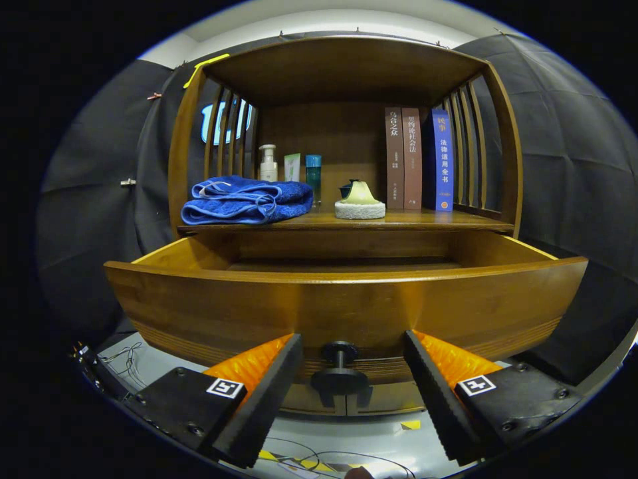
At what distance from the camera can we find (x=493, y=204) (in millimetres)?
688

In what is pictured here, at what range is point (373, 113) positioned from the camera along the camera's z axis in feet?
1.70

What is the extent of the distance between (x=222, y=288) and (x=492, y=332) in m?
0.22

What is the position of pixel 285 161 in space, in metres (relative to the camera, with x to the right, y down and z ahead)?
(-0.089, -0.223, 0.510)

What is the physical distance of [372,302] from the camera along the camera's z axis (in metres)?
0.13

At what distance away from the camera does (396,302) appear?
12.8 cm

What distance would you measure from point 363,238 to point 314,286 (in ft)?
1.01

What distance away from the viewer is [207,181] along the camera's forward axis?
0.32 m

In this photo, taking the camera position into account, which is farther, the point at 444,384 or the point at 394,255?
the point at 394,255

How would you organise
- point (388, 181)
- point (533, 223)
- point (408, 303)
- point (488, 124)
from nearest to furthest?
1. point (408, 303)
2. point (388, 181)
3. point (533, 223)
4. point (488, 124)

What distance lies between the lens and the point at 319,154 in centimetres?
56.5

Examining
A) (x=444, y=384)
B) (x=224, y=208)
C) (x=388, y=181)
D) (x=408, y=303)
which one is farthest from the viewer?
(x=388, y=181)

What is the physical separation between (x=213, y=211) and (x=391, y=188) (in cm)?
33.6

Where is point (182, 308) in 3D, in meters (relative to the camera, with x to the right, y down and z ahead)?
(-0.122, 0.065, 0.153)

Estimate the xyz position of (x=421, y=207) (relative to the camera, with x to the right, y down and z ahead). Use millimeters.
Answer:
(232, -88, 454)

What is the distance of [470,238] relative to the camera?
0.32m

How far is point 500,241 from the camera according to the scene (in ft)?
0.78

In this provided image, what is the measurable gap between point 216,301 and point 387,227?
205 millimetres

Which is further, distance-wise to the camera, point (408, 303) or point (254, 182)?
point (254, 182)

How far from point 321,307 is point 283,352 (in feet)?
0.14

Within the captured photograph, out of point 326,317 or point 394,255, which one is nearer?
point 326,317

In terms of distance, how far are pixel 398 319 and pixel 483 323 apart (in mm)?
79

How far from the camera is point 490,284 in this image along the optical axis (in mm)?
118
